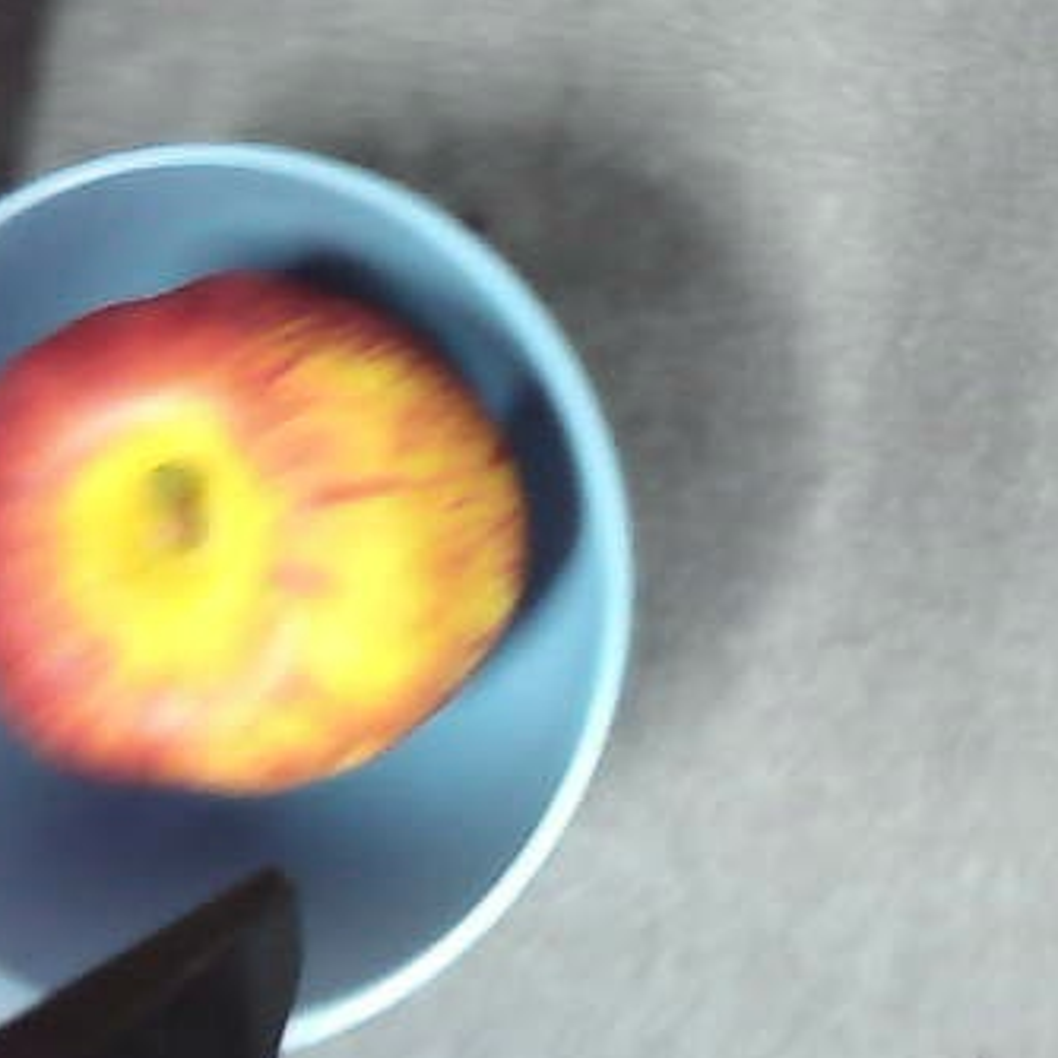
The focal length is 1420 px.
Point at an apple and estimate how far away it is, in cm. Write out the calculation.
Location: (232, 517)
Endpoints: (158, 295), (301, 781)
Size in pixels = √((301 - 158)² + (781 - 295)²) = 507 px
Physical size ≈ 6.7 cm
Distance = focal length · physical size / size in pixels = 1420 · 6.7 / 507 = 18.8 cm
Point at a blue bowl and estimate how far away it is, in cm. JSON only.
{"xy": [7, 872], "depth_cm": 20.6}
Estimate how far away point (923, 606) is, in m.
0.234
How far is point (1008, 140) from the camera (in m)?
0.234
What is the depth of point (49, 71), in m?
0.256
